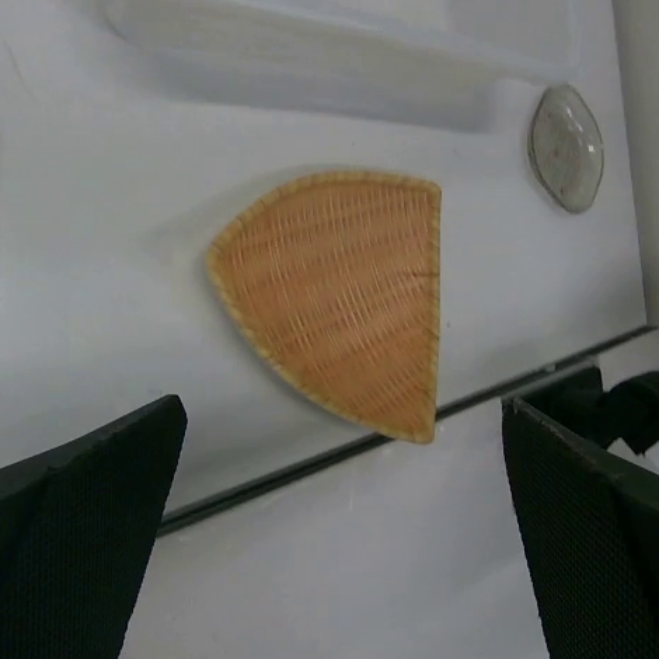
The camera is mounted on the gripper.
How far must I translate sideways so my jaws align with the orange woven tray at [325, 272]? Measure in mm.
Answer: Left 25 mm
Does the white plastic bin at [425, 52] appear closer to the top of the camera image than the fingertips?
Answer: Yes
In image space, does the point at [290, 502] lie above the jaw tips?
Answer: No
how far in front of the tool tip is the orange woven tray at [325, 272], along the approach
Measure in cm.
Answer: 24.5 cm
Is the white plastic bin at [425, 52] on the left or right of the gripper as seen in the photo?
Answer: Right
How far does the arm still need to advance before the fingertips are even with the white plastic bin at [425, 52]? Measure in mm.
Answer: 306 mm
